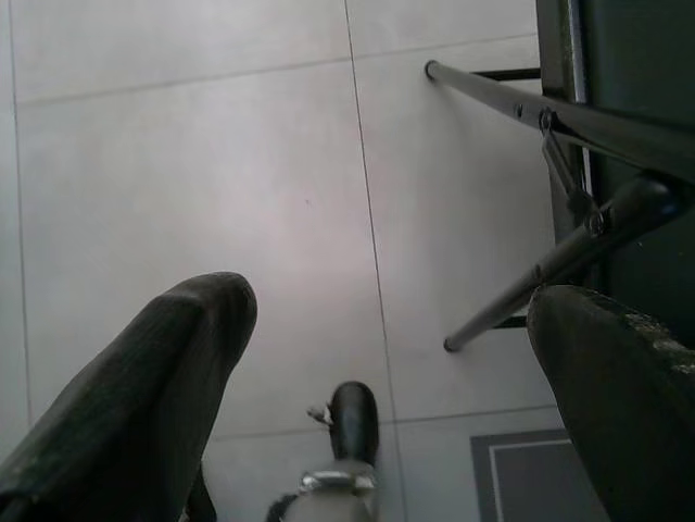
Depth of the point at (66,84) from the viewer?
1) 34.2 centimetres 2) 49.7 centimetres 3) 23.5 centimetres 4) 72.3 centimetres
4) 72.3 centimetres
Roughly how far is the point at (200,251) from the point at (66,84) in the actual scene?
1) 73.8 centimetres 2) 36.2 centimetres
2) 36.2 centimetres
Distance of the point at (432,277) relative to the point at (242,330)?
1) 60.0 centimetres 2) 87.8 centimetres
1) 60.0 centimetres
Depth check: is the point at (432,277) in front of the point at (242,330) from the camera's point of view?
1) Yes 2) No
2) No
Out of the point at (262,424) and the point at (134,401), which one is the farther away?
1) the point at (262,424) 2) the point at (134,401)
1) the point at (262,424)
